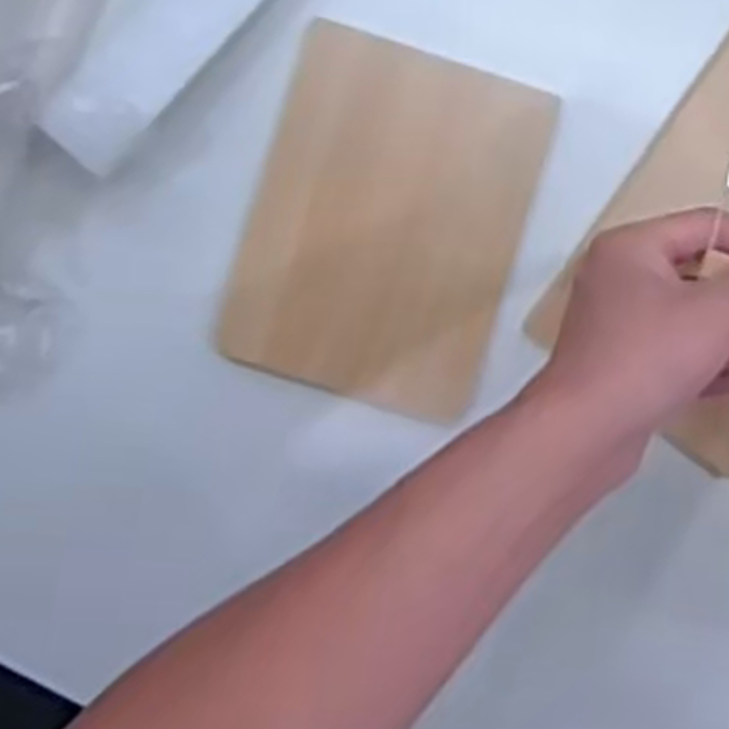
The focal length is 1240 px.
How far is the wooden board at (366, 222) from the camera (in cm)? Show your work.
Endpoints: (440, 58), (334, 396)
Actual span ≈ 20.9 cm
Apparent span = √((440 − 334)² + (396 − 58)²) = 354 px
Distance = focal length × actual span ÷ apparent span = 1240 × 20.9 ÷ 354 = 73.2 cm
